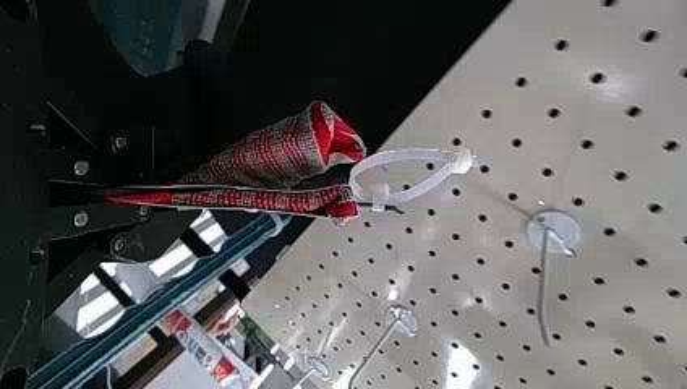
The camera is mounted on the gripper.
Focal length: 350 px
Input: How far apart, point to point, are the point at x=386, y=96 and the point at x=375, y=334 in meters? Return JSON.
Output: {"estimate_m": 0.255}
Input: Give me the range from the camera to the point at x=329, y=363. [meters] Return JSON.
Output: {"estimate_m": 0.451}
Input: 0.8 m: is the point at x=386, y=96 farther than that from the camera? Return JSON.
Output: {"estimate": false}
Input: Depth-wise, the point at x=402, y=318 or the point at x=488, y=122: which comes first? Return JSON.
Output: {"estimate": "point at x=488, y=122"}
